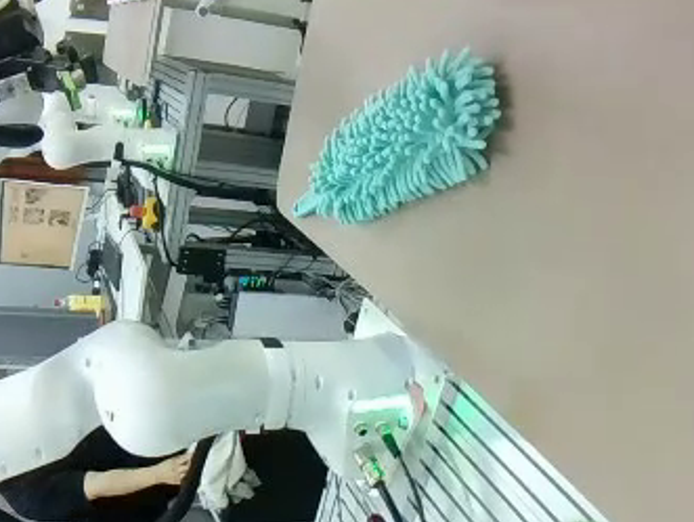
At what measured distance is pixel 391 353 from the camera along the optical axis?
0.948m

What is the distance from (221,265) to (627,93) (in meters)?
1.947

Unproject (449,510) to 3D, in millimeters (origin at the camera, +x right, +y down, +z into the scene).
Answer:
(123, 290, 850)

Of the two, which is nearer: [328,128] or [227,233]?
[328,128]

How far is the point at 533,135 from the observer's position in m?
0.562

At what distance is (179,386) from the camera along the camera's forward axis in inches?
31.75

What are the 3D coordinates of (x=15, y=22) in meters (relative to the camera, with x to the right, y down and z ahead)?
(-0.303, -0.230, 0.638)

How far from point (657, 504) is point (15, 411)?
66.3cm

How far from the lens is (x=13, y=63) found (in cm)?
65.7

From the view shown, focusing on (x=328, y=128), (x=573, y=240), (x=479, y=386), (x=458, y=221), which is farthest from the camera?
(x=328, y=128)

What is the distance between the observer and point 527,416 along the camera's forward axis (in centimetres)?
54.3

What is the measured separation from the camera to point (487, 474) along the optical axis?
799 millimetres

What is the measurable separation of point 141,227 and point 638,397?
1.771 metres

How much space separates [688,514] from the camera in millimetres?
398

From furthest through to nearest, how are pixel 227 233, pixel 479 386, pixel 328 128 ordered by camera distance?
pixel 227 233
pixel 328 128
pixel 479 386

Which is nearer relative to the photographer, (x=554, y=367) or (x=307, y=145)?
(x=554, y=367)

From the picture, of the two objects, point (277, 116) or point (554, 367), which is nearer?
point (554, 367)

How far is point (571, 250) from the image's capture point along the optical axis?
518 millimetres

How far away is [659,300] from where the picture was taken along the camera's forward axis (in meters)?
0.441

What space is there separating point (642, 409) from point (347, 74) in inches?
21.84

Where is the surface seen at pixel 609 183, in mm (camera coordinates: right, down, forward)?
(175, -55, 488)

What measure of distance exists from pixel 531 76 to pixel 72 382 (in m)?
0.580

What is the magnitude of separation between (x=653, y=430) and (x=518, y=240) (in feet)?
0.627
